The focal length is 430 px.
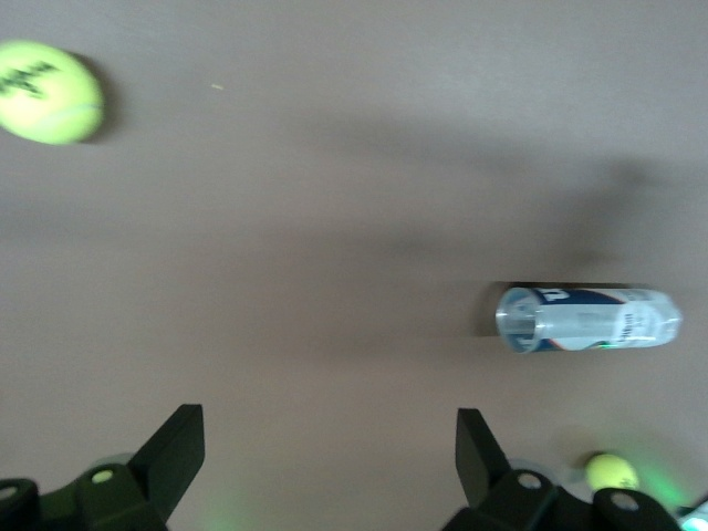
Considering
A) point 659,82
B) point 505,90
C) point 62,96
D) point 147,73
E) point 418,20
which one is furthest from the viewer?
point 659,82

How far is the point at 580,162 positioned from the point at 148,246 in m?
0.464

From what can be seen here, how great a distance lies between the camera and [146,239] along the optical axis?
40.2 centimetres

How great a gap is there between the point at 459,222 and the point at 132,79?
339 millimetres

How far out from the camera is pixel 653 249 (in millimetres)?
555

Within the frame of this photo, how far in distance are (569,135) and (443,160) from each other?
0.482 ft

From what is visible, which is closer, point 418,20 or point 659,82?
point 418,20

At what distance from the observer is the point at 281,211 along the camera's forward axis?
421 millimetres

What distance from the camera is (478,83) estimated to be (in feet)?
1.362

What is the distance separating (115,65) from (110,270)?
18.1cm

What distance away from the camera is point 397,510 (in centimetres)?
64.4

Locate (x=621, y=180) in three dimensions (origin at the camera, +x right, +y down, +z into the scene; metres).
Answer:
(0.310, -0.105, 0.500)

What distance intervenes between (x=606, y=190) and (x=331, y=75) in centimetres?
34.8

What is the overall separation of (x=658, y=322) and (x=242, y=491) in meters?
0.561

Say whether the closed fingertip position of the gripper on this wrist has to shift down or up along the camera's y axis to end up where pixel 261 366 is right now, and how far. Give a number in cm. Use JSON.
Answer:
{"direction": "down", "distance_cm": 4.7}

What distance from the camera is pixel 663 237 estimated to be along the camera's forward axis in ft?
1.807

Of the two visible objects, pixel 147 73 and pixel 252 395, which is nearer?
pixel 147 73

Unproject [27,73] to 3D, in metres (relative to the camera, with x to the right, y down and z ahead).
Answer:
(-0.220, -0.131, 0.284)

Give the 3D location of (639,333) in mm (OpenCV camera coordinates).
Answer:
(335, 75, 505)

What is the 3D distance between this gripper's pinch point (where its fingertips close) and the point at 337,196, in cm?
29.7

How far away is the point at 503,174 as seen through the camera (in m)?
0.462

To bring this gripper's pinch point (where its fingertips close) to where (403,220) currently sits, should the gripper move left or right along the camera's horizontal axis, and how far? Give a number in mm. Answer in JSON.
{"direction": "right", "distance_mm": 59}

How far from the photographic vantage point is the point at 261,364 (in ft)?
1.593

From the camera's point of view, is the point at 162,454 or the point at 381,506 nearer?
the point at 162,454

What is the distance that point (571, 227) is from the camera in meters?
0.511

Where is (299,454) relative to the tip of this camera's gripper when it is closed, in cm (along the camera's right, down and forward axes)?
(-6.5, 17.6, 38.8)

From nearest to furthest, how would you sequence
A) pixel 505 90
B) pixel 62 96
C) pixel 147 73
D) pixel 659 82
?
pixel 62 96 → pixel 147 73 → pixel 505 90 → pixel 659 82
